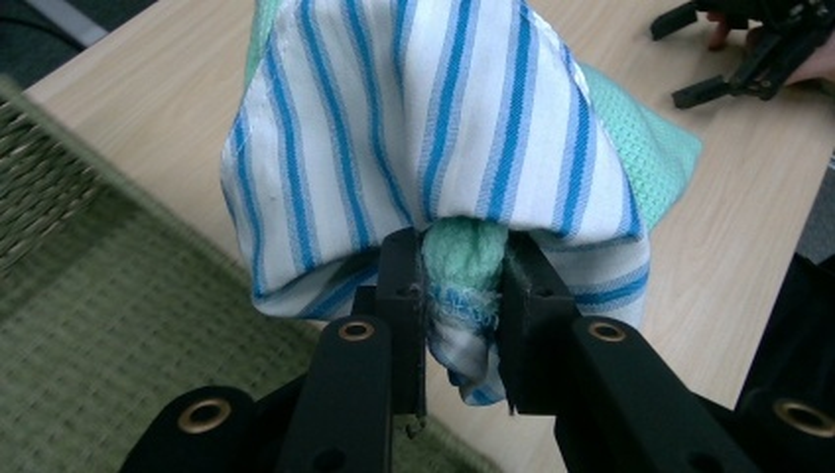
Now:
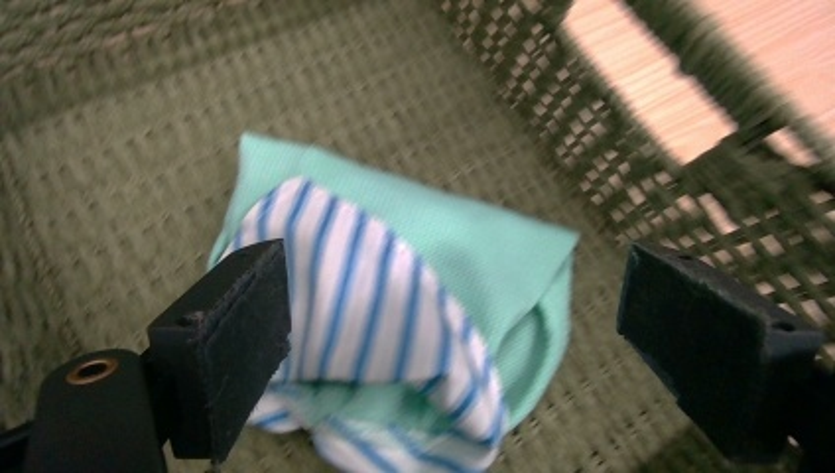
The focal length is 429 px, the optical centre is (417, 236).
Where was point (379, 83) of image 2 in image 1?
[134, 309]
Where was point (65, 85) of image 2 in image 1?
out of view
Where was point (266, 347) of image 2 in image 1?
on the gripper
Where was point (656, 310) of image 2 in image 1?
on the gripper
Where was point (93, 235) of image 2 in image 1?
out of view
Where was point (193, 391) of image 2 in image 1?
on the gripper
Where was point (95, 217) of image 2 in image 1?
out of view
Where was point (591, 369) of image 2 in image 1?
out of view
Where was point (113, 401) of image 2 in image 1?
on the gripper
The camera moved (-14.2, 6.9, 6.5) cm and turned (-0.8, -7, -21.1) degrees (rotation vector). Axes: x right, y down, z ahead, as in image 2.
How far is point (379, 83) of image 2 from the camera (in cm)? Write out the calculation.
Same point in image 1: (134, 309)
Lens distortion: small
Corrected for the turn = (134, 309) rotated by (0.8, 7, 21.1) degrees = (198, 208)
Parallax in x = 198 - 379 = -181 px
Pixels from centre = 198 - 417 = -219 px
Depth = (focal length * move right - pixels from centre * move ahead) / parallax = (429 * (-14.2) - (-219) * 6.5) / (-181) = (-6091.8 - (-1423.5)) / (-181) = -4668.3 / (-181) = 25.8 cm
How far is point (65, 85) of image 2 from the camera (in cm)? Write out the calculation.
Same point in image 1: out of view, so can't triangulate
Depth by eye ≈ 23.6 cm
